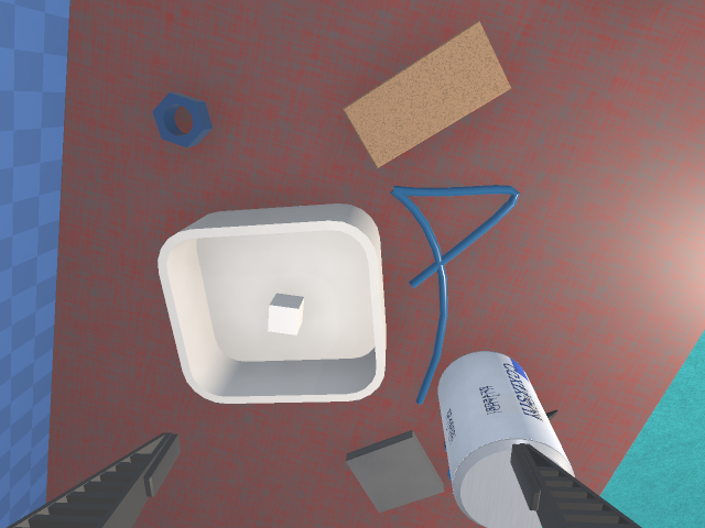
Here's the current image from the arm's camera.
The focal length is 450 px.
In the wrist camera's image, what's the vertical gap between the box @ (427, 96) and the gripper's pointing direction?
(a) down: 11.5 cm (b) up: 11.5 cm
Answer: b
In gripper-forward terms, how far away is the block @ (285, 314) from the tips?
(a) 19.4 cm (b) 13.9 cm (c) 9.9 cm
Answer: a
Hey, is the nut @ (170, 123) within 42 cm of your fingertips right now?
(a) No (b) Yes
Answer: b
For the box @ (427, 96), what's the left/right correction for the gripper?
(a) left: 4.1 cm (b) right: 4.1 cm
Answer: b
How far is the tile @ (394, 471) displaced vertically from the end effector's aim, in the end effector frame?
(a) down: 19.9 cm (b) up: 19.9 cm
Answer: a
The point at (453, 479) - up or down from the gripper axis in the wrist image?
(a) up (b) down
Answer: b
